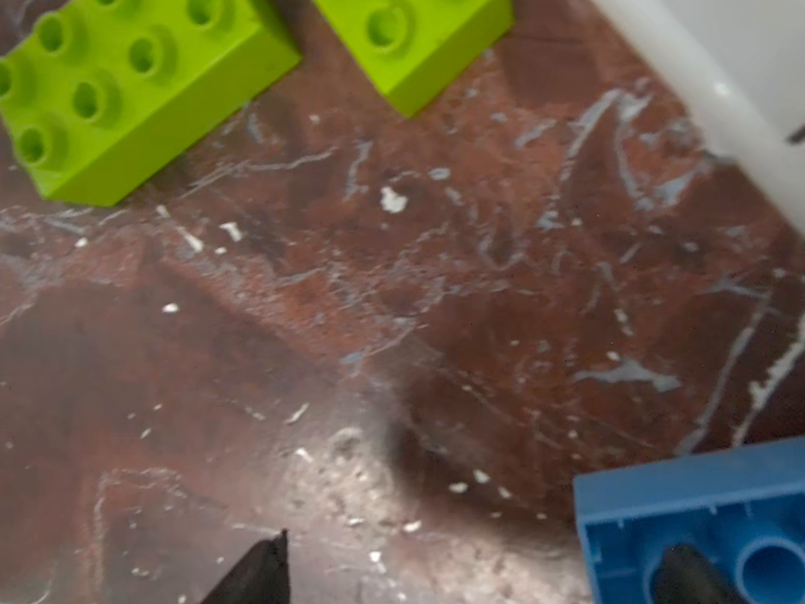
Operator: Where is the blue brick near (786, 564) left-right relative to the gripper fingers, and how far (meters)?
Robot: Right by 0.060 m.
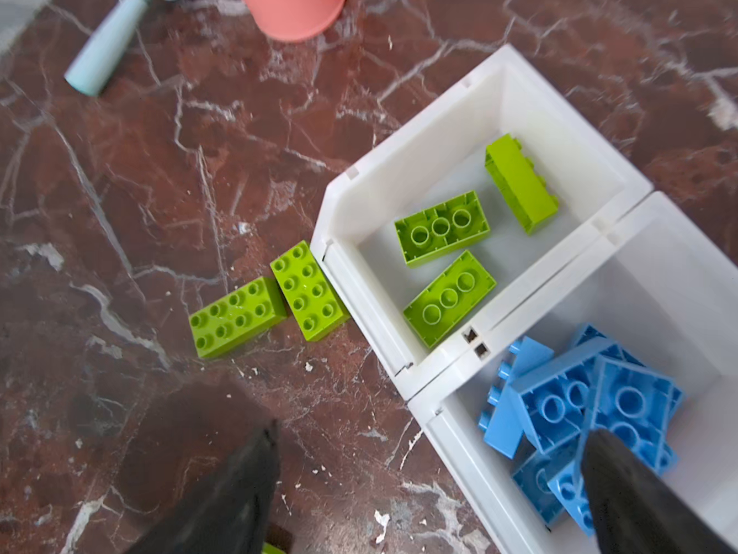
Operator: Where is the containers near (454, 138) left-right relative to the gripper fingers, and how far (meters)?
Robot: Right by 0.024 m.
